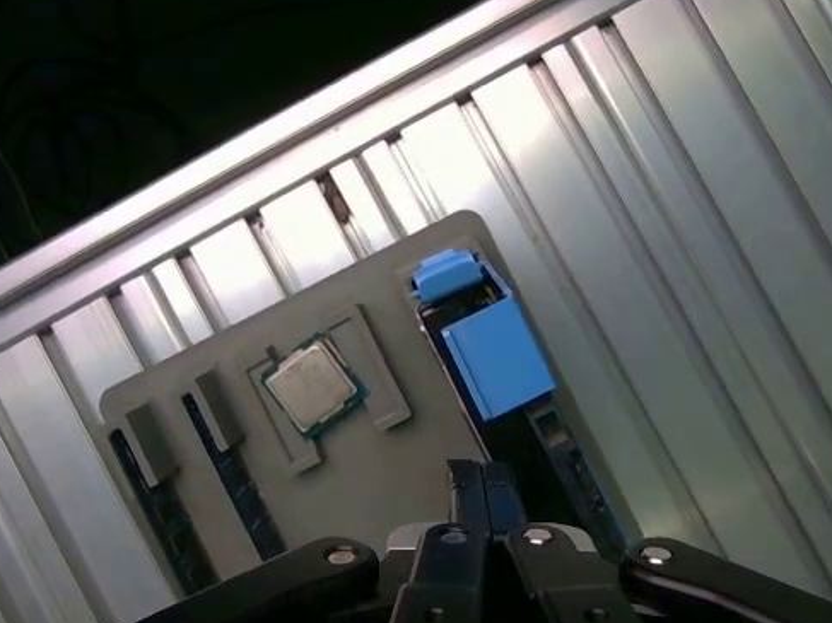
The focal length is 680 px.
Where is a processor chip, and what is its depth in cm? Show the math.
Position in the image: (311, 384)
Edge pixels: (291, 355), (334, 419)
Size in the image = sqrt((334 - 291)**2 + (419 - 355)**2) = 77 px
Physical size ~ 3.5 cm
Depth = focal length * physical size / size in the image = 680 * 3.5 / 77 = 30.9 cm
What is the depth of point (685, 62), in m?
0.33
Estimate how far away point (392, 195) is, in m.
0.33
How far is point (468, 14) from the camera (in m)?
0.33
